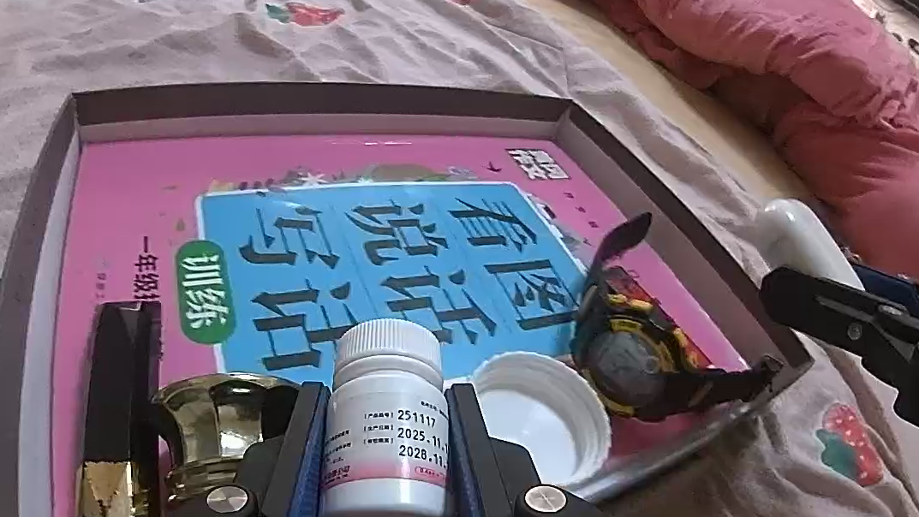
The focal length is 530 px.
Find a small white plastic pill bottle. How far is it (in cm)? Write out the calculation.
Location: (389, 429)
Endpoints: (326, 436), (448, 436)
Size in pixels = 448 - 326 = 122 px
Physical size ~ 2.4 cm
Depth = focal length * physical size / size in pixels = 530 * 2.4 / 122 = 10.4 cm
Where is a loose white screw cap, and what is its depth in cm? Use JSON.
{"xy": [539, 420], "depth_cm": 16.6}
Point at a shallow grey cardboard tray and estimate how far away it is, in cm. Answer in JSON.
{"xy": [316, 99], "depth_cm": 27.0}
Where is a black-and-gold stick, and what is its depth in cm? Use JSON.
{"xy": [119, 403], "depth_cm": 12.3}
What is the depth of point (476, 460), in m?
0.091
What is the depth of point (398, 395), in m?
0.104
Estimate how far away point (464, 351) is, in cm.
19.1
